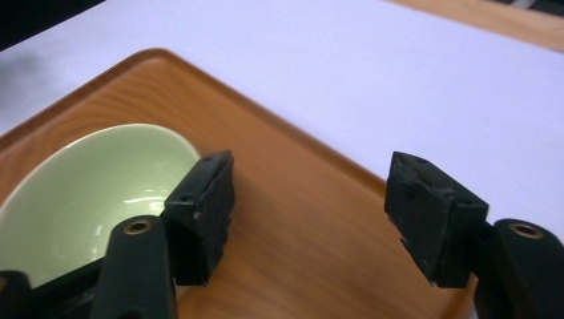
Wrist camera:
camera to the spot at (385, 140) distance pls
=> around 9.4 in
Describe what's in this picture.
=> A pale green bowl sits on a brown wood-grain tray on a white surface, with two black gripper fingers in the foreground.
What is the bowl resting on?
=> A brown wood-grain tray
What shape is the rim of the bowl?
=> The rim looks round, seen at an angle and partly cut off by the frame.
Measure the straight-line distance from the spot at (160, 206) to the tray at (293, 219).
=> around 3.6 in
